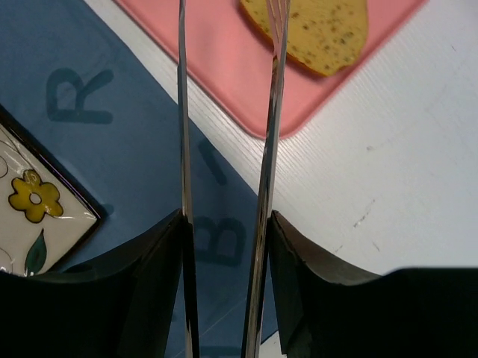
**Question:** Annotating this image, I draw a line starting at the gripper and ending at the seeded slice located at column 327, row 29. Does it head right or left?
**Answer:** right

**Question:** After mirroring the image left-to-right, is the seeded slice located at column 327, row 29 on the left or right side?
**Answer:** left

